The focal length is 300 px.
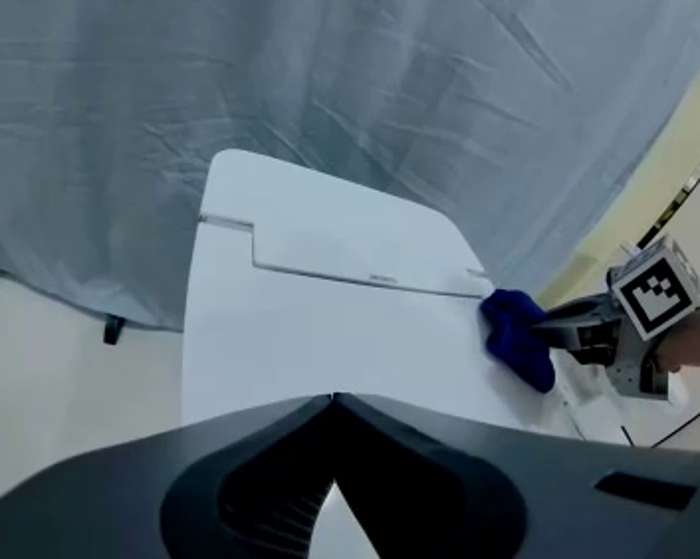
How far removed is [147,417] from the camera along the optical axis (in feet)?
1.666

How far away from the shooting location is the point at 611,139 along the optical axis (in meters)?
0.637

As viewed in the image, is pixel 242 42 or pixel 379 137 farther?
pixel 379 137

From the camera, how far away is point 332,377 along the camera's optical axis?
205 millimetres

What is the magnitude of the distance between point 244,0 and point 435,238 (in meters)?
0.421

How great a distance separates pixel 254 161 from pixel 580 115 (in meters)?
0.734

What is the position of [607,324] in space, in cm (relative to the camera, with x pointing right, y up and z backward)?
(26.0, -5.3, -25.3)

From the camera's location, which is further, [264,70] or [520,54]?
[520,54]

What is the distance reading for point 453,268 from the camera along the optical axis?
392 millimetres

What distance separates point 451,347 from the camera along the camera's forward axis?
28.7cm

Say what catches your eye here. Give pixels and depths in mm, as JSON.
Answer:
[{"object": "cloth", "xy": [514, 337], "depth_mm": 321}, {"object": "lid", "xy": [302, 330], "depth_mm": 217}]

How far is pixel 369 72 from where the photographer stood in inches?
15.15

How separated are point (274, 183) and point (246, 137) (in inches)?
6.52

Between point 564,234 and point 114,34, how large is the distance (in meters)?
1.273

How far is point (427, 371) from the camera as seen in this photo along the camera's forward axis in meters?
0.252

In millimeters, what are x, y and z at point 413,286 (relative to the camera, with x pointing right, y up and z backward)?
(68, -8, -320)

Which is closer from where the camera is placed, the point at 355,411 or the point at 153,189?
the point at 355,411

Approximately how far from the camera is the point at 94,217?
42.3 centimetres
